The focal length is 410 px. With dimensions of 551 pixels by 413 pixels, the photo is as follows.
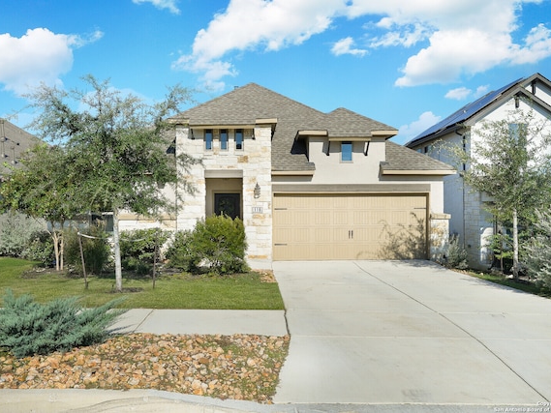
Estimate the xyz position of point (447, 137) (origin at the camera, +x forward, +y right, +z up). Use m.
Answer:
(17.66, 7.31, 2.92)

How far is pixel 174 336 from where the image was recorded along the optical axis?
5.42 meters

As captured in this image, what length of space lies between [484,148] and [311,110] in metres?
7.56

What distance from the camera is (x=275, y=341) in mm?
5396

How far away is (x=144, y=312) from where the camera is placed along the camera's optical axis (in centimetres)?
678

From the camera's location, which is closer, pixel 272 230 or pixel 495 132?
pixel 495 132

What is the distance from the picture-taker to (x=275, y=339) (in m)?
5.52

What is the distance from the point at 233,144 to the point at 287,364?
392 inches

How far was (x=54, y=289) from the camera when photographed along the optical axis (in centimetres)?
873

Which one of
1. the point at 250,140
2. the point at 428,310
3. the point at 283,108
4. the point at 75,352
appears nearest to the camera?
the point at 75,352

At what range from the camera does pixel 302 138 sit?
48.6 feet

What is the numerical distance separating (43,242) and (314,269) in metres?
8.33

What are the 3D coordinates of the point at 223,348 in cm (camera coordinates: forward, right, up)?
(499, -63, -172)

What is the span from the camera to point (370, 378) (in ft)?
14.3

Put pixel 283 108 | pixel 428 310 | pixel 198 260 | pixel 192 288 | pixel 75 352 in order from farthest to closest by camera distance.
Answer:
pixel 283 108 → pixel 198 260 → pixel 192 288 → pixel 428 310 → pixel 75 352

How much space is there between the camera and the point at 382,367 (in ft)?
15.3

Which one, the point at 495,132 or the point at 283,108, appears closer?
the point at 495,132

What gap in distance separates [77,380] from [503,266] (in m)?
12.9

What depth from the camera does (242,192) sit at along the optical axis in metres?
14.3

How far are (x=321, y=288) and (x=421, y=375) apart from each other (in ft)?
16.4

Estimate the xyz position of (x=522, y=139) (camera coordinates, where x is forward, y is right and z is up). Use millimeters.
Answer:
(10866, 6419, 1739)

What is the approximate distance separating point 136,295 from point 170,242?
5164mm

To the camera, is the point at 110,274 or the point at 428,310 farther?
the point at 110,274
